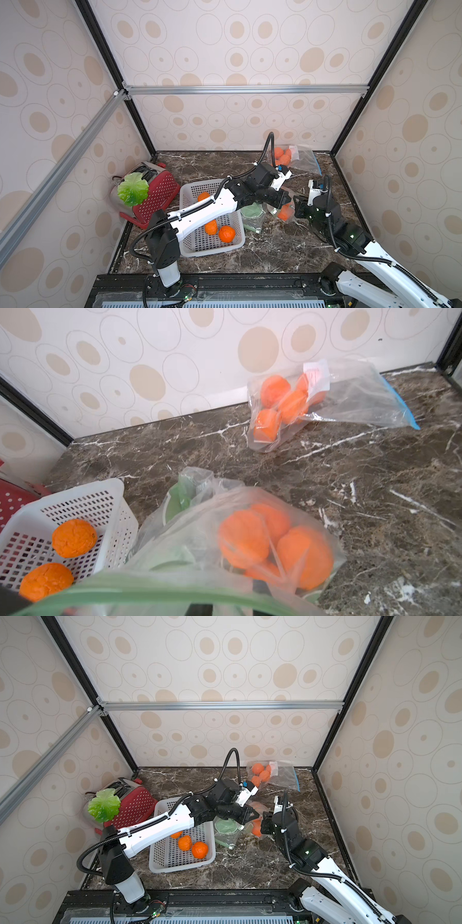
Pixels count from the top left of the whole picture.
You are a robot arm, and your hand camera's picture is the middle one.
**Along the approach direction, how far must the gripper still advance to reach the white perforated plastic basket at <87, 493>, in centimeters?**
26.8

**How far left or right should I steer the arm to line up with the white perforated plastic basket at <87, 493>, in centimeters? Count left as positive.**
28.5

